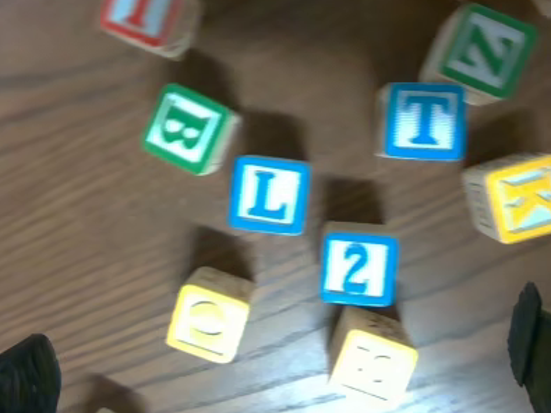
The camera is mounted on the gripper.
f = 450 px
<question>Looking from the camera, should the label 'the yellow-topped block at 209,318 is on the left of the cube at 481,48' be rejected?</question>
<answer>no</answer>
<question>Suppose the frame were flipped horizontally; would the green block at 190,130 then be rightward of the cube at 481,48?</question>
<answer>yes</answer>
